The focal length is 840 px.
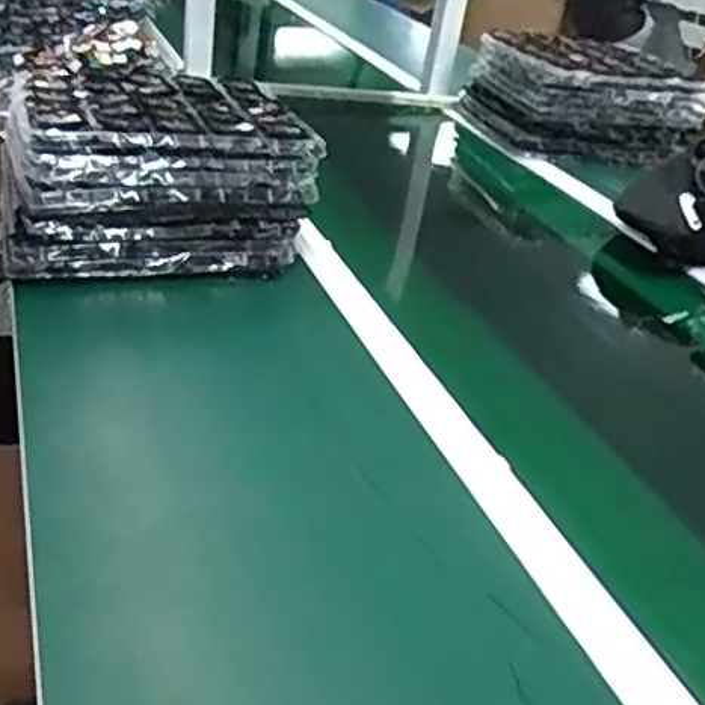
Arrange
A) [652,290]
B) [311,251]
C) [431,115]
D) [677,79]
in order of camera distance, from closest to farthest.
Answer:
[311,251]
[652,290]
[677,79]
[431,115]

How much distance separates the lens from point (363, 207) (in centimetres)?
158.6

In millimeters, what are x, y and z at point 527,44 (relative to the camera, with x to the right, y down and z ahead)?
(267, -477, 1341)

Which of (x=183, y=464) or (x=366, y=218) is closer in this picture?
(x=183, y=464)

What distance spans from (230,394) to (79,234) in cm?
23.4

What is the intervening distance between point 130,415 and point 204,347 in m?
0.114

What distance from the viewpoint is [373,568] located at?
0.531m

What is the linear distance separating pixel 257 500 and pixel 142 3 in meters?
1.117

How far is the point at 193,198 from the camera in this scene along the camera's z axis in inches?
30.66

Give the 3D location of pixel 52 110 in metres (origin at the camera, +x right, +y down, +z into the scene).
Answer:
(-0.278, -0.224, 0.755)

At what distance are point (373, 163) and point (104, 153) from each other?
0.847 meters

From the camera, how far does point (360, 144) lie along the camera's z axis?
1.496 metres

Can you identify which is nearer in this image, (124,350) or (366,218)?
(124,350)

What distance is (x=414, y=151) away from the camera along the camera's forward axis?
151.7cm

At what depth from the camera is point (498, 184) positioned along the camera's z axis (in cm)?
135.9

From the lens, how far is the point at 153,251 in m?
0.784

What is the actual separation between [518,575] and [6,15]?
1212mm

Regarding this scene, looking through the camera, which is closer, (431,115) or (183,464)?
(183,464)

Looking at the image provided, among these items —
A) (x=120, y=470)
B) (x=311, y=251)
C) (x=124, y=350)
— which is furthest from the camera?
(x=311, y=251)

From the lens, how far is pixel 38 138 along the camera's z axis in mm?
727

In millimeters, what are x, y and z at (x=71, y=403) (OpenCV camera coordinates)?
(-211, 39, 614)

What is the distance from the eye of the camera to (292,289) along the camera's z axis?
79.0 centimetres

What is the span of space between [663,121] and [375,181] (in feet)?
1.588
